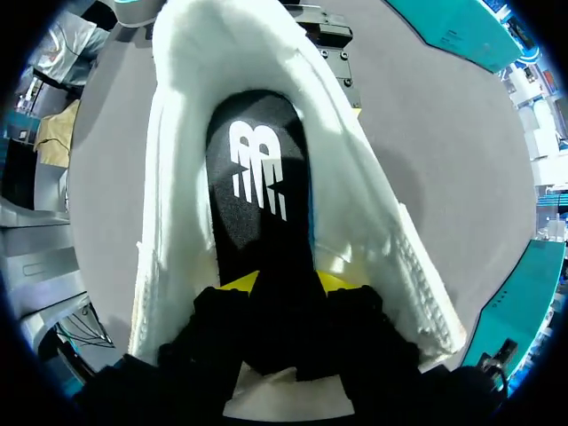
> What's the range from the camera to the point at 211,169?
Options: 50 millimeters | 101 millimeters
101 millimeters
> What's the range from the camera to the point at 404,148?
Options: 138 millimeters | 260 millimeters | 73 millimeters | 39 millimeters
138 millimeters
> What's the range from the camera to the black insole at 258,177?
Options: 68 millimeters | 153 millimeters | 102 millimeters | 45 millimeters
102 millimeters
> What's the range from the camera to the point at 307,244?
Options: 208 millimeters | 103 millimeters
103 millimeters
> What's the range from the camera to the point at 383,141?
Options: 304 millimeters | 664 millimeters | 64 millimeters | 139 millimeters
139 millimeters
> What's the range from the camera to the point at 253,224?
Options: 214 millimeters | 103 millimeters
103 millimeters
